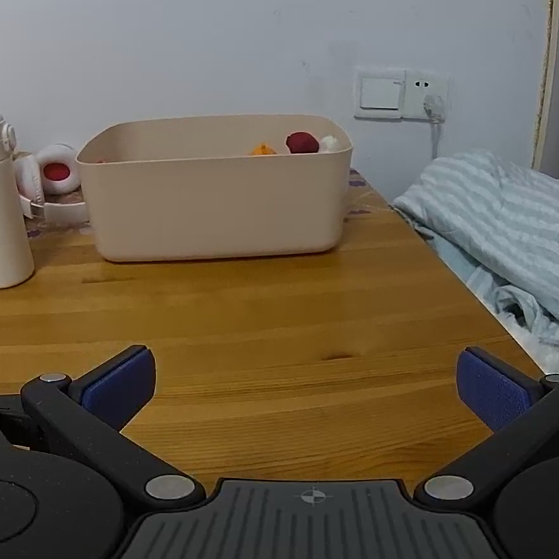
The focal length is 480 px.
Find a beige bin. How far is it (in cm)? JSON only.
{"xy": [179, 187], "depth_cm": 43.4}
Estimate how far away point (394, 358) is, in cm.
36.1
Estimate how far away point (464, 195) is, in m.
0.60
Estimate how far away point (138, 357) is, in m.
0.12
